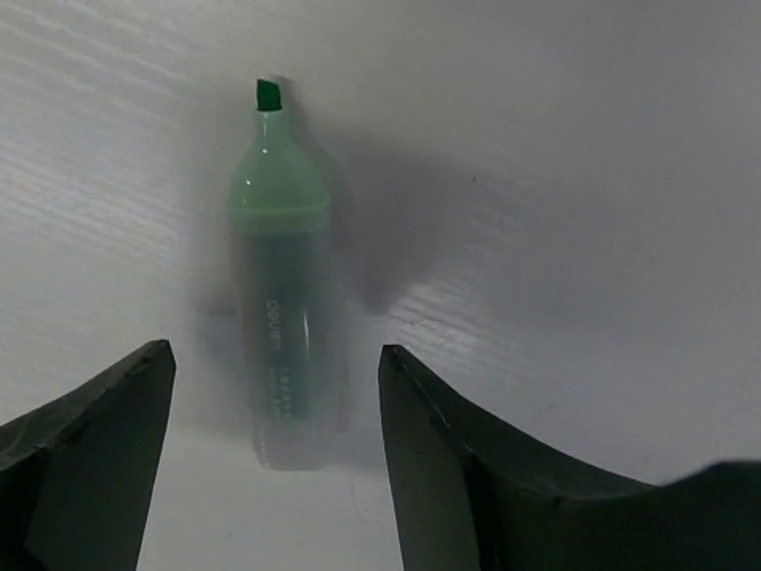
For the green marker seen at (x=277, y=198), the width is 0.9 in.
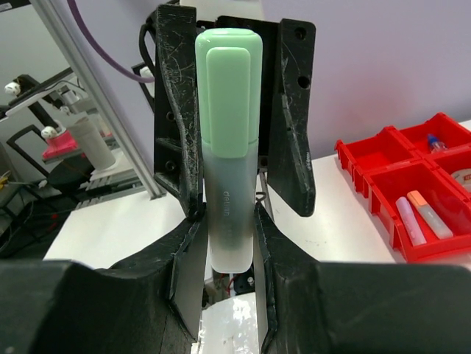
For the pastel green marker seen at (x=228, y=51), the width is 0.9 in.
